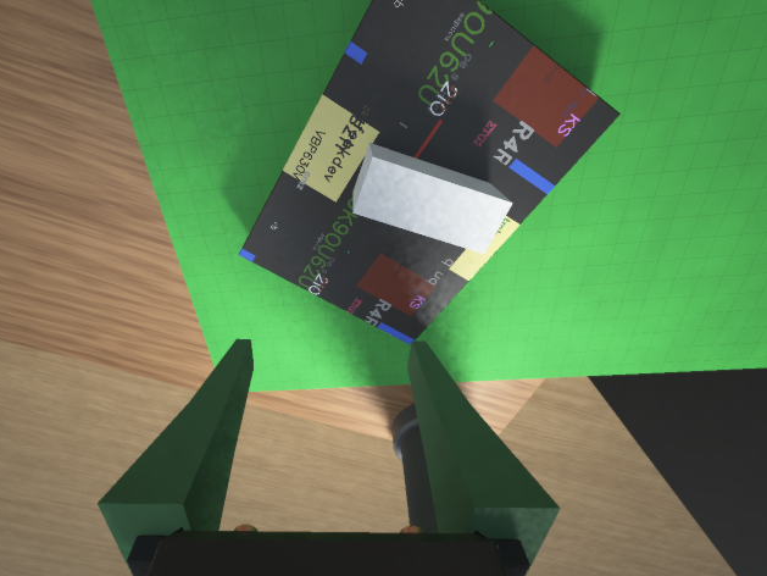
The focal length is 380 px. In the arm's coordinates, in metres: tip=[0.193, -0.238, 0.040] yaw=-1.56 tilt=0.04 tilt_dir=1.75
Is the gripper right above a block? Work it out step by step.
Block: pixel (428, 199)
Going straight down, the gripper lands at: (339, 234)
Gap right in the picture ≈ 0.048 m
Gap up in the picture ≈ 0.037 m
Picture right, in the arm's axes = (cos(yaw), sin(yaw)) = (cos(-1.56), sin(-1.56)) = (0.011, -1.000)
Picture up, in the arm's axes = (-sin(yaw), cos(yaw)) = (1.000, 0.011)
Move = gap right × picture right + gap up × picture up = 0.048 × (0.011, -1.000) + 0.037 × (1.000, 0.011) = (0.038, -0.048) m
New position = tip + move = (0.193, -0.238) + (0.038, -0.048) = (0.231, -0.286) m
Length of the move = √(0.038² + (-0.048)²) = 0.061 m
Lined up (within 0.02 m)? 0.061 ≥ 0.02, so no
